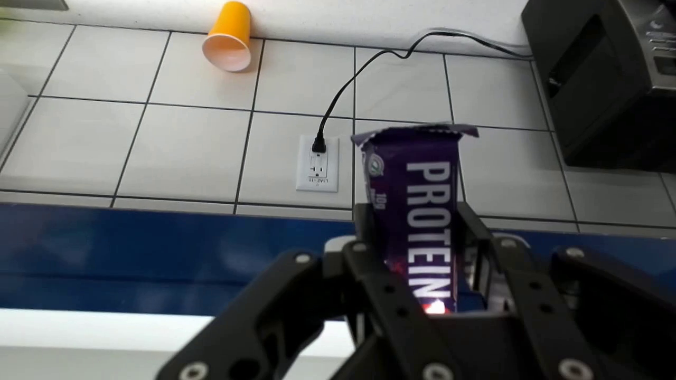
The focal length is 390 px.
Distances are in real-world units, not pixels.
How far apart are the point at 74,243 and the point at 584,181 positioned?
32.42 inches

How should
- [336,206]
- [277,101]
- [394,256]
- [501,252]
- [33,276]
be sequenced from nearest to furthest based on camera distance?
1. [501,252]
2. [394,256]
3. [33,276]
4. [336,206]
5. [277,101]

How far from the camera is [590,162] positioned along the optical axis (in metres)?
0.610

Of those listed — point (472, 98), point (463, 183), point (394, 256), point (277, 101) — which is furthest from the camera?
point (472, 98)

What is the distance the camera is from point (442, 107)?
809 millimetres

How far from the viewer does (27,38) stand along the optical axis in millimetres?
800

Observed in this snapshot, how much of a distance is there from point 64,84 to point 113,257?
0.665 meters

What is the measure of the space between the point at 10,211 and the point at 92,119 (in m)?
0.519

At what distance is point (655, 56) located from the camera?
47.7 centimetres

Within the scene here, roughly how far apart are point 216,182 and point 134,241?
1.367ft

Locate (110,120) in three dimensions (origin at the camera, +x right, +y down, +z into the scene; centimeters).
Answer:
(-43.1, -12.3, 72.0)

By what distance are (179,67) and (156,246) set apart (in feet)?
2.079

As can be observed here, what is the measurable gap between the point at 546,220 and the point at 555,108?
200mm

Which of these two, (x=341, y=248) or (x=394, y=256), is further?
(x=394, y=256)

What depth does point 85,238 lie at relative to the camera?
0.881 ft

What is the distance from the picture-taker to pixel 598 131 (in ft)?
1.799

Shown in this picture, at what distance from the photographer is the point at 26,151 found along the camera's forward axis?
26.52 inches

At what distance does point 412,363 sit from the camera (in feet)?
0.234

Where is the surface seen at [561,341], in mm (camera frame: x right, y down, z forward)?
(44, 31, 77)

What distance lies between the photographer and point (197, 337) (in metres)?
0.087

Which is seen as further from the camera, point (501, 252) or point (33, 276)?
point (33, 276)

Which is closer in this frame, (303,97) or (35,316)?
(35,316)

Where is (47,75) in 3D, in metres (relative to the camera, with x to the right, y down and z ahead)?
(-0.577, -0.216, 0.757)
